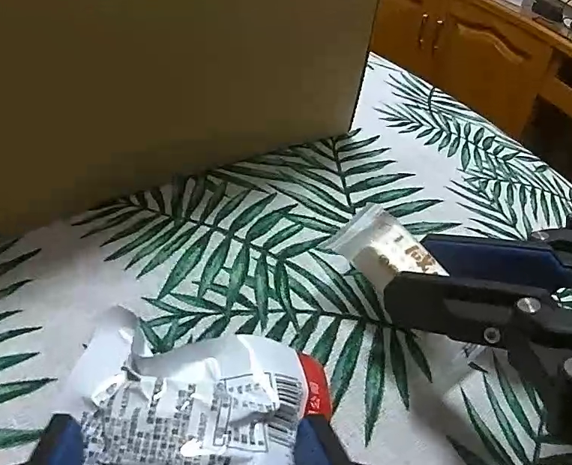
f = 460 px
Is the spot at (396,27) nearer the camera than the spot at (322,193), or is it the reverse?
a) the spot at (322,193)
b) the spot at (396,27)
a
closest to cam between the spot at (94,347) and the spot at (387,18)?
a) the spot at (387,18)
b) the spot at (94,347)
b
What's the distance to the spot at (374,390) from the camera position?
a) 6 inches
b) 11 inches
a
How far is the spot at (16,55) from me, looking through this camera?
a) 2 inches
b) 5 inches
b
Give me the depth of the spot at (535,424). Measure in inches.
6 inches.
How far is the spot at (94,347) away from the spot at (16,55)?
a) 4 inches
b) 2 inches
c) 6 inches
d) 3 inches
a
